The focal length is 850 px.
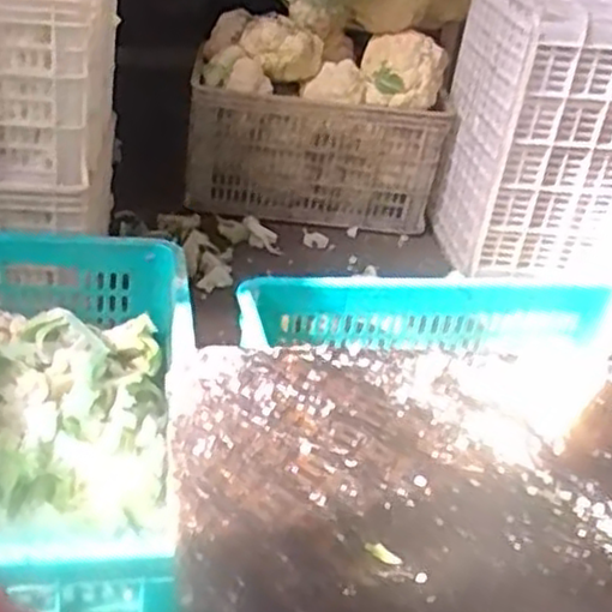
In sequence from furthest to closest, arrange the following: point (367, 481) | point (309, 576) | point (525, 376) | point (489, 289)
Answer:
point (489, 289), point (525, 376), point (367, 481), point (309, 576)

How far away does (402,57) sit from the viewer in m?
1.62

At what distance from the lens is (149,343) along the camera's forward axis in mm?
1100

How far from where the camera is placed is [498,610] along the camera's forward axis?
1.801 feet

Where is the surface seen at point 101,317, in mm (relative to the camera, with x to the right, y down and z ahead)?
(-275, 15, 1126)

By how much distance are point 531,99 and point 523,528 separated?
1.04m

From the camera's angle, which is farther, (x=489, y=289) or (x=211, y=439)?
(x=489, y=289)

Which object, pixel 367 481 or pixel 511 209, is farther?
pixel 511 209

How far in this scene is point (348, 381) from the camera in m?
0.73

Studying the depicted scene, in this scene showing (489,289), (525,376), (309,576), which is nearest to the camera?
(309,576)

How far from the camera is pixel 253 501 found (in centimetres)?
59.8

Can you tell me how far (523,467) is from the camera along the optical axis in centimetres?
66.8

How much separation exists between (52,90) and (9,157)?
0.12 m

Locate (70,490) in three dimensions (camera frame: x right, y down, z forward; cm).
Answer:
(-27.2, 21.3, 96.0)

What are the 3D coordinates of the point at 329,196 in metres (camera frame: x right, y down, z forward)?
(0.045, -0.224, 1.766)

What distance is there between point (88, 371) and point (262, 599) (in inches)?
22.44

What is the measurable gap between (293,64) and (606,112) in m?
0.58

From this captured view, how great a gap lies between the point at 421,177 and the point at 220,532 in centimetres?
128.2

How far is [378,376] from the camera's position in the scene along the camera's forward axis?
74.6cm

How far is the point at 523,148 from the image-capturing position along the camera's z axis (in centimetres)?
154.5

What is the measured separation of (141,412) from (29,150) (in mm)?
398

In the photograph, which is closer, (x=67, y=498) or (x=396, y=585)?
(x=396, y=585)

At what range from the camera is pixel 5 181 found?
3.801 ft
